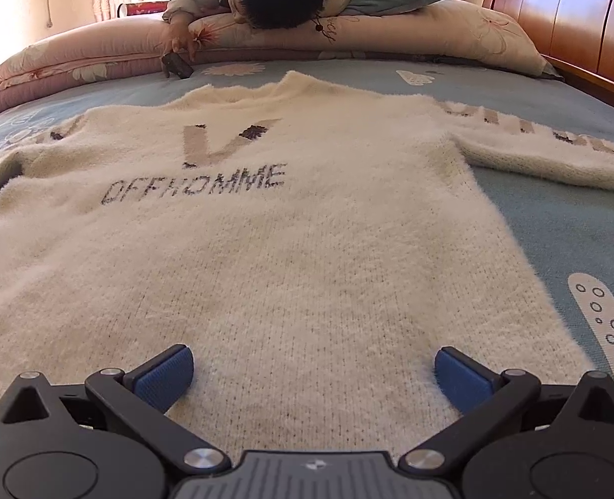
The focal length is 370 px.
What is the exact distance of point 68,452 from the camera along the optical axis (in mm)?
51

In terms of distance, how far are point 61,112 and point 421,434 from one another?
83.9cm

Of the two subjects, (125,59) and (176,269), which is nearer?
(176,269)

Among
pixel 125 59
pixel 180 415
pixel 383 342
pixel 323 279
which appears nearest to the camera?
pixel 180 415

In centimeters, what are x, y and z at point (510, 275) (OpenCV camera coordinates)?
(10.4, 1.3, 17.3)

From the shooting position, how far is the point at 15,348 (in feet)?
0.493

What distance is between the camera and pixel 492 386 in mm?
87

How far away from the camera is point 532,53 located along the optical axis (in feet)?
2.556

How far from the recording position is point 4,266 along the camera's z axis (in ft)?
0.678

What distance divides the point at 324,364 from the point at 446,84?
2.037ft

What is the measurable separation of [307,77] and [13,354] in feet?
1.504

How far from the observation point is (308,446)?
0.119 metres

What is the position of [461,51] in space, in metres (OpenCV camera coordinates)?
(0.393, -0.516, 0.812)

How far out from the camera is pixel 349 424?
125mm

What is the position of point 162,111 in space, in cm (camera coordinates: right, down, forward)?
(-19.5, -18.7, 45.7)

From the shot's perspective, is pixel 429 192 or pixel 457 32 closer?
pixel 429 192

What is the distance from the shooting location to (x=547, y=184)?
28.5 centimetres

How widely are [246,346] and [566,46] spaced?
1199 mm

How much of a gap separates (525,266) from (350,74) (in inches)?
23.43

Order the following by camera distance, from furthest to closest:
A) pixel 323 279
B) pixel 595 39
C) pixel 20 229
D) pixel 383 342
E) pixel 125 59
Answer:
pixel 125 59 → pixel 595 39 → pixel 20 229 → pixel 323 279 → pixel 383 342

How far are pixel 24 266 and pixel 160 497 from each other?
0.781 ft

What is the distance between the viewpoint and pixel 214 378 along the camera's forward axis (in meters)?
0.142

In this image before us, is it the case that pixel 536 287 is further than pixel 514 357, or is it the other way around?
pixel 536 287
